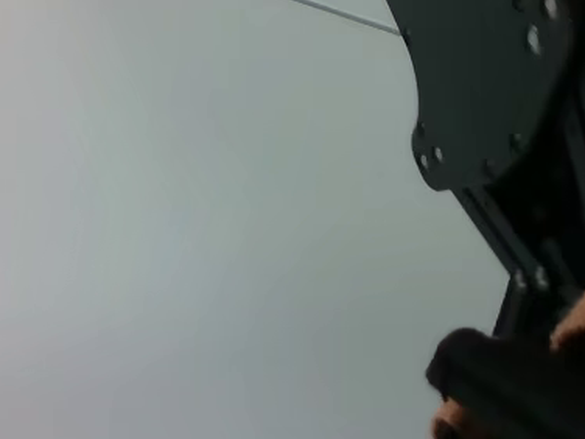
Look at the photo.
The spot at (161, 377) lies at roughly 50.8 cm from the camera.
The spot at (310, 179) has a depth from the camera of 53.8 cm.
The z-distance from the camera to the spot at (179, 422) is 50.2 cm.
From the look of it, the spot at (316, 53) is 56.2 cm from the camera.
The spot at (473, 266) sits 52.1 cm from the camera.
The distance from the spot at (316, 53) to the spot at (307, 431) is 21.9 cm.
